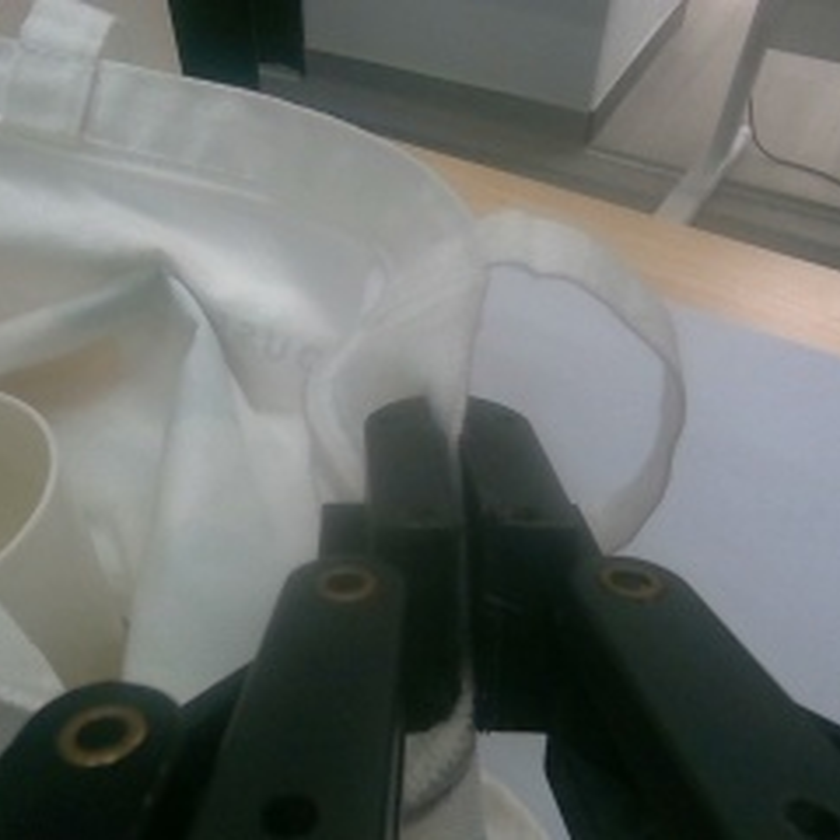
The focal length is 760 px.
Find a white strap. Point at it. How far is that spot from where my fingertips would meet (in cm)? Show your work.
Where the fingertips would meet: pixel (432, 477), depth ≈ 11.2 cm
White strap: pixel (47, 89), depth ≈ 21.0 cm
Forward = object depth - fingertip depth = 21.0 - 11.2 = 9.8 cm
Right of the fingertips ≈ -9.9 cm
Down from the fingertips ≈ -10.1 cm
Distance = √(forward² + right² + down²) = √(9.8² + (-9.9)² + (-10.1)²) = 17.2 cm
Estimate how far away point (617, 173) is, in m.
1.603
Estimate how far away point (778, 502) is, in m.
0.291
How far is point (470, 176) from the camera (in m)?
0.484
